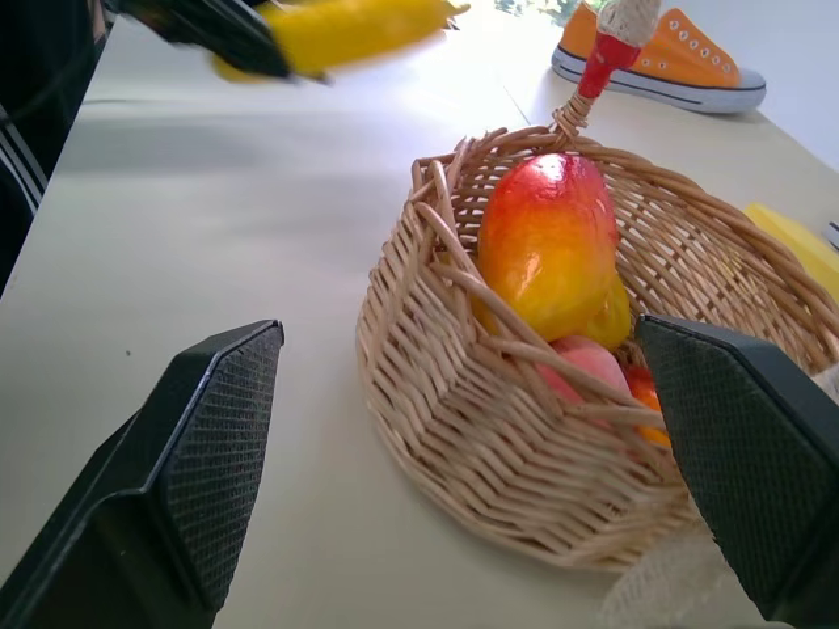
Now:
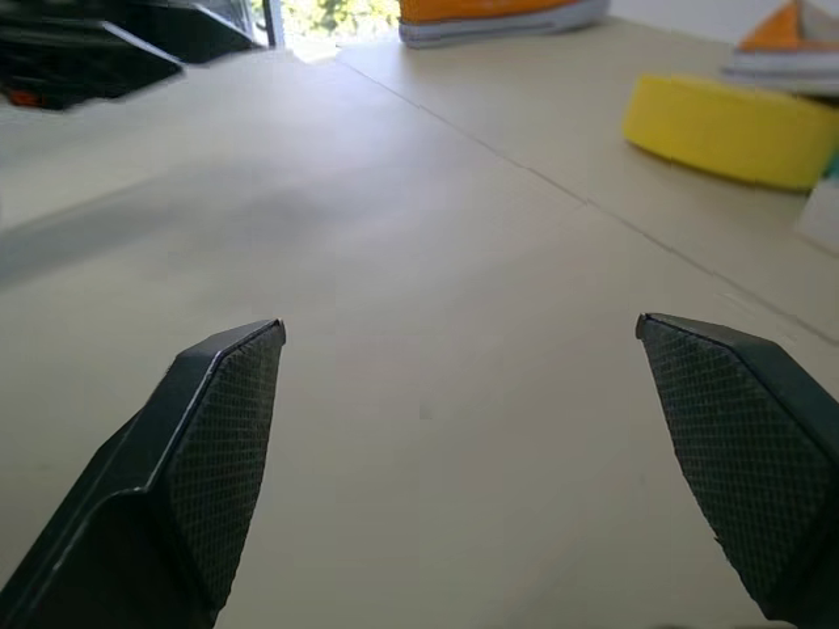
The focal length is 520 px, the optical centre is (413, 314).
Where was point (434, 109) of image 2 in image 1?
hidden
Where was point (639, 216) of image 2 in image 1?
hidden
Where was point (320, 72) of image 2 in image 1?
[464, 69]
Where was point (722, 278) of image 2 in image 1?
hidden
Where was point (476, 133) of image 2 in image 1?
hidden
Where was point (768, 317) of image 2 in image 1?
hidden
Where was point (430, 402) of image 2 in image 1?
hidden
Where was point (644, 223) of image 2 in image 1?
hidden
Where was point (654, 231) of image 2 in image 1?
hidden
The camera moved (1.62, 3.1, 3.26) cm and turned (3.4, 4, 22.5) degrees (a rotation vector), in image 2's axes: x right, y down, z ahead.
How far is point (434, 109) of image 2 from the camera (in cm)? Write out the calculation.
In image 1: hidden, so can't triangulate
Estimated depth ≈ 49.1 cm
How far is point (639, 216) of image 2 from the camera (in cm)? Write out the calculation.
In image 1: hidden, so can't triangulate
Estimated depth ≈ 32.2 cm
